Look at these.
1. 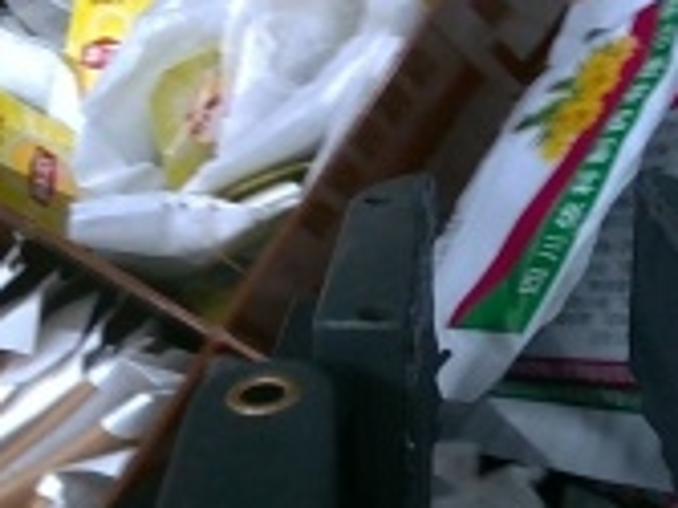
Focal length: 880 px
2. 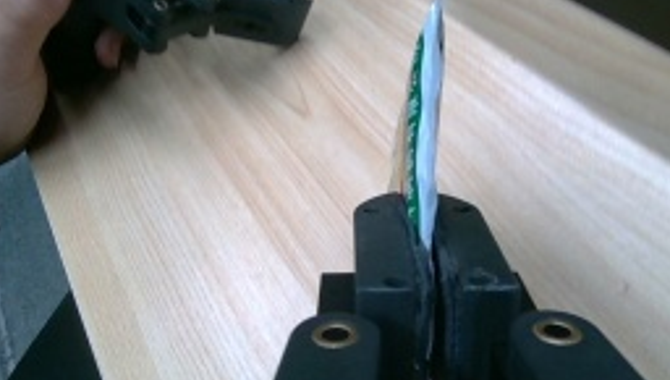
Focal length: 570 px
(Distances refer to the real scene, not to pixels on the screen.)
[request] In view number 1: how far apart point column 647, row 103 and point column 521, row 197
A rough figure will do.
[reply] They're about 25 millimetres apart.
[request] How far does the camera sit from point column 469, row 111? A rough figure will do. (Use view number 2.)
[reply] About 208 millimetres.
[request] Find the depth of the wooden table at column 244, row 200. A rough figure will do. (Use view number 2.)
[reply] 230 millimetres or so.
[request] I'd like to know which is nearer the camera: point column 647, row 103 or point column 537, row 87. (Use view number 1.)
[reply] Point column 647, row 103 is closer.
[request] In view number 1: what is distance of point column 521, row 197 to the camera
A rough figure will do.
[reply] Maybe 139 millimetres.
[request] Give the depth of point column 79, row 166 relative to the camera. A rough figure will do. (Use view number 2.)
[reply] Roughly 282 millimetres from the viewpoint.
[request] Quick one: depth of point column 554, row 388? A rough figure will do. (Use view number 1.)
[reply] The camera is 123 millimetres from point column 554, row 388.
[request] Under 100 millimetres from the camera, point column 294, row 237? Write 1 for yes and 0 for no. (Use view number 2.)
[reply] 0
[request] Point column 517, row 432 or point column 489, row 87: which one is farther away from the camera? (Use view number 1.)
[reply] Point column 489, row 87 is further away.
